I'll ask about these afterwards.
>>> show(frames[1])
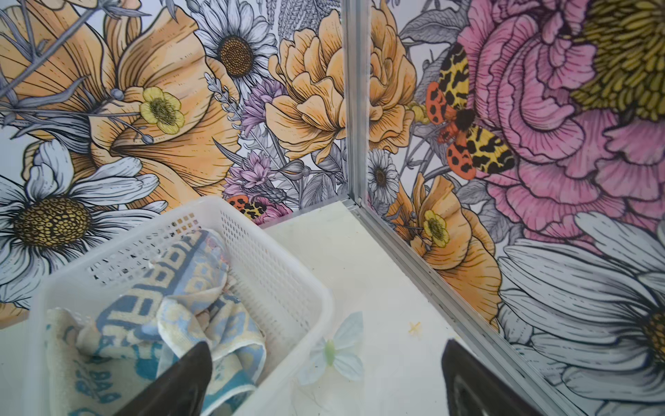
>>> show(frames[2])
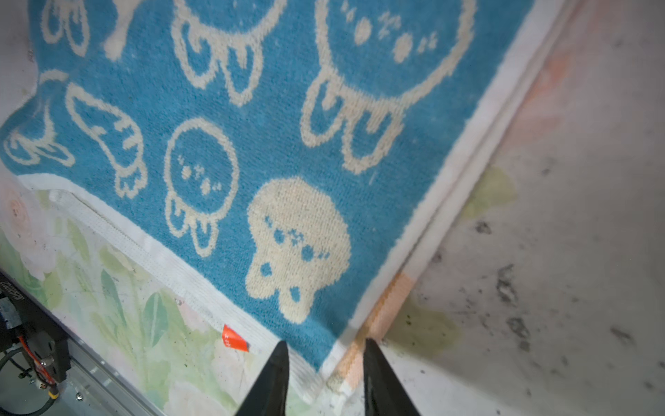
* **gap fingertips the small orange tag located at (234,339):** 7.8 centimeters
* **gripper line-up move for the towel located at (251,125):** left: 3.1 centimeters; up: 7.6 centimeters
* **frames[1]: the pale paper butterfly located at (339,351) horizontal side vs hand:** right
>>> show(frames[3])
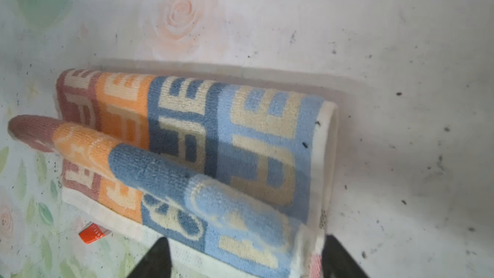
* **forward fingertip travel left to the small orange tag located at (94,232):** 9.9 centimeters
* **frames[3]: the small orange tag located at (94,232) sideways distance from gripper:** left: 14.2 centimeters
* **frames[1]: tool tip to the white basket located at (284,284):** 25.1 centimeters
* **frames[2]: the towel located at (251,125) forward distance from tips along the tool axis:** 4.4 centimeters
